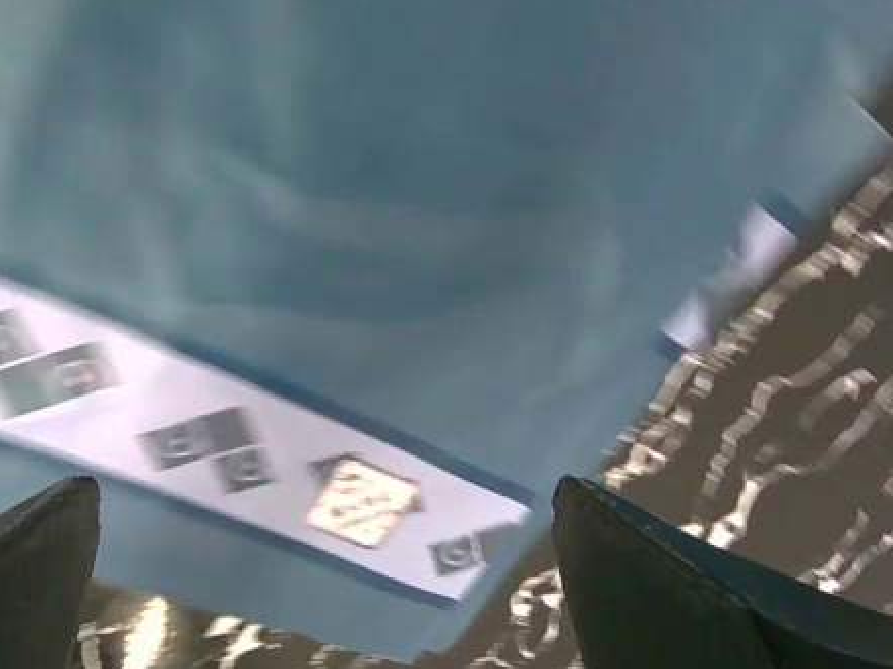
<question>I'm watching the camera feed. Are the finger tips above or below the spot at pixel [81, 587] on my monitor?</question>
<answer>Above</answer>
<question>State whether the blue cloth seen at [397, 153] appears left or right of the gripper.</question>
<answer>Right</answer>
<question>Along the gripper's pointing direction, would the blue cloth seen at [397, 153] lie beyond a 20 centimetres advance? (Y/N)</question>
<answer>N</answer>
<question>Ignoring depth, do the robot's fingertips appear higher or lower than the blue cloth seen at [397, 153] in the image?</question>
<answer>Lower</answer>
